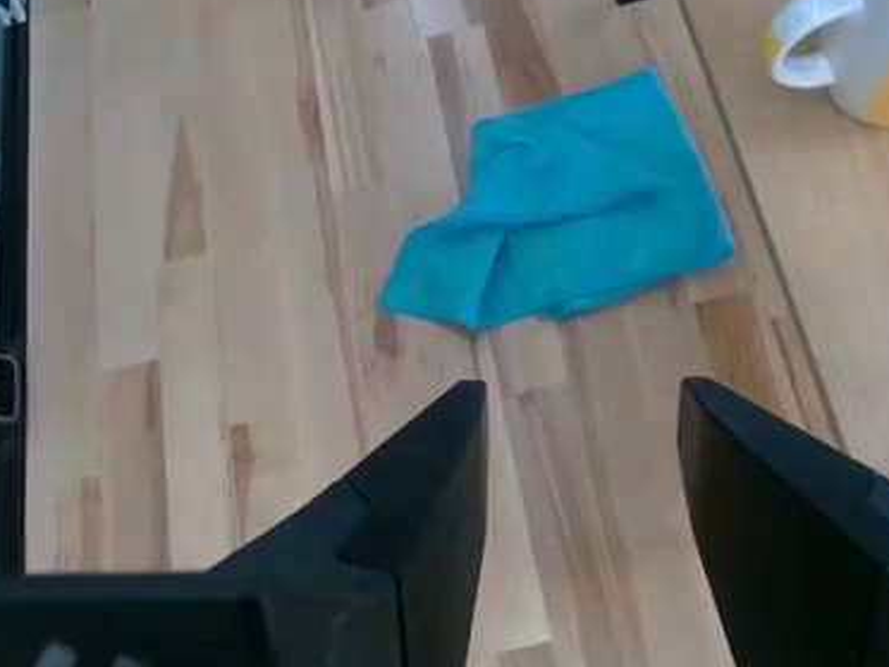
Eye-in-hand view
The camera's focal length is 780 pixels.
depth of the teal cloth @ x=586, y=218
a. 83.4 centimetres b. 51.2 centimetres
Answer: b
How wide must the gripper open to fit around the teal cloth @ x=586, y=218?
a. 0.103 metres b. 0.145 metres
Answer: b
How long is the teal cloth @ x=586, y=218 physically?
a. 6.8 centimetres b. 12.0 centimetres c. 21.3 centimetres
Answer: c
